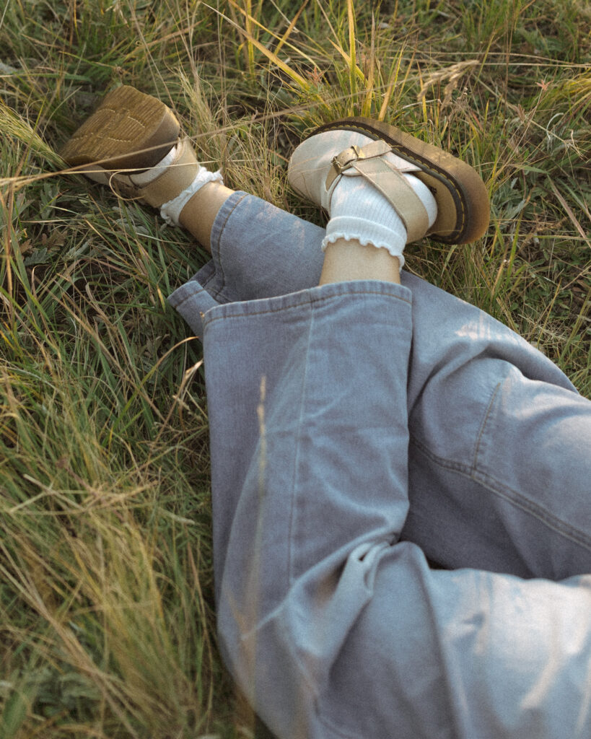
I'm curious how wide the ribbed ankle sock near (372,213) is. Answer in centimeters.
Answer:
9.8 cm
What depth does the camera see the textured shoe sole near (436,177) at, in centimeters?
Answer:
83.6 cm
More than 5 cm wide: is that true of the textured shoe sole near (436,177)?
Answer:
Yes
